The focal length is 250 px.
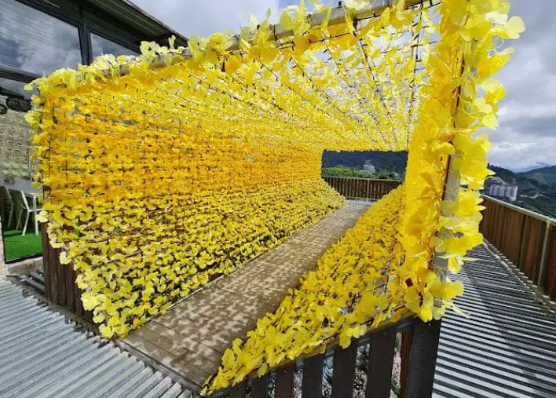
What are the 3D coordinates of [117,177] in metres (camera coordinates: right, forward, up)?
(-1.99, 2.96, 0.26)

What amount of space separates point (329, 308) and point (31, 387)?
8.10 feet

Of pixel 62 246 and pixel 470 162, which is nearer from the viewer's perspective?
pixel 470 162

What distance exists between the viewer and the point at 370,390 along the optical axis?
134cm

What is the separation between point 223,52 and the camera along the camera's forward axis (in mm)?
1552

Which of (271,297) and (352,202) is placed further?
(352,202)

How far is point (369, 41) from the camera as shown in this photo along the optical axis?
153 cm

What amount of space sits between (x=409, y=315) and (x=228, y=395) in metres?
1.77

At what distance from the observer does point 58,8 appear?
3.84 metres

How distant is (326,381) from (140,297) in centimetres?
267

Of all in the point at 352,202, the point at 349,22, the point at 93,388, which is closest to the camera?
the point at 349,22

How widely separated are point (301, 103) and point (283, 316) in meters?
2.35

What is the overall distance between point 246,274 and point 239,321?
1326mm

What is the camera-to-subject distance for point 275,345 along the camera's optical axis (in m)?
1.61

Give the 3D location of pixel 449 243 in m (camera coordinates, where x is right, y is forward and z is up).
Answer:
(0.67, 1.01, -0.17)

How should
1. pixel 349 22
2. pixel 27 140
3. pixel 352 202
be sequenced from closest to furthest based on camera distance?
pixel 349 22, pixel 27 140, pixel 352 202

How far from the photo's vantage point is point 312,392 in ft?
4.91

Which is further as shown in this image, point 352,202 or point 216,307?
point 352,202

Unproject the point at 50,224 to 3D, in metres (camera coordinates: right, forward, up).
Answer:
(-2.55, 2.66, -0.28)

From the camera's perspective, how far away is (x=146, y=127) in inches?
129

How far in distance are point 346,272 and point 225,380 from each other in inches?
59.9

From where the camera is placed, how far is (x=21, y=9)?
11.5 feet

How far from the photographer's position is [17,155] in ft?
14.7
